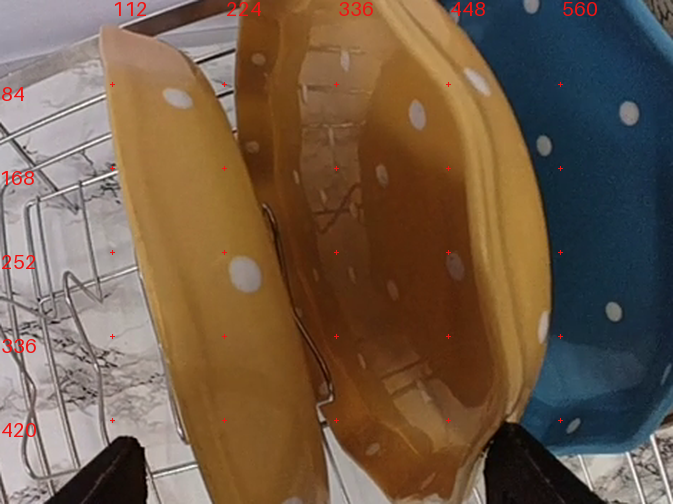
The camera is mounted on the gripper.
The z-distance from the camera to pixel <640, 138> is 12 cm.
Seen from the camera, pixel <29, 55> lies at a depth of 33 cm.
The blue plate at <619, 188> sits 13 cm from the camera.
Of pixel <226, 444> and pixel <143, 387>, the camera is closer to pixel <226, 444>.
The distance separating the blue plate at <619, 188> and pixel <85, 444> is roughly 29 cm.
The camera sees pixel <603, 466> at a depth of 25 cm.
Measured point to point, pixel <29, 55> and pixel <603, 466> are 51 cm apart.
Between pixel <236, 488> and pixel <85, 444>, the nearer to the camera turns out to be pixel <236, 488>.
